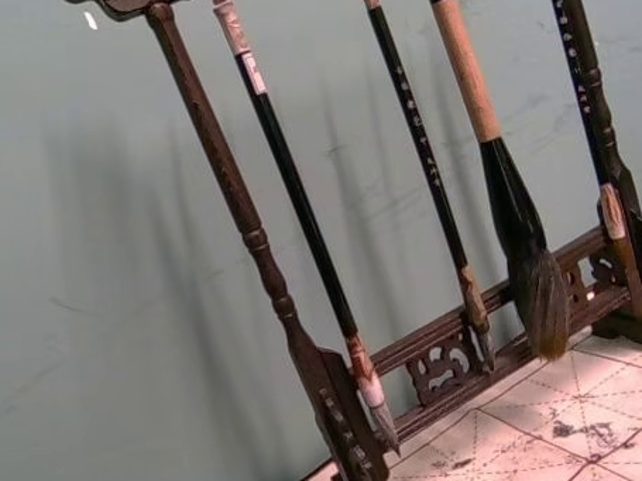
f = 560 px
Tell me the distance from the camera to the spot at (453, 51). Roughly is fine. Around 31 centimeters.
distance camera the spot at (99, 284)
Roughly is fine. Approximately 34 centimeters.
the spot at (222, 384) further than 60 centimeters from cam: no
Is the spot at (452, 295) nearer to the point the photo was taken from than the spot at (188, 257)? no
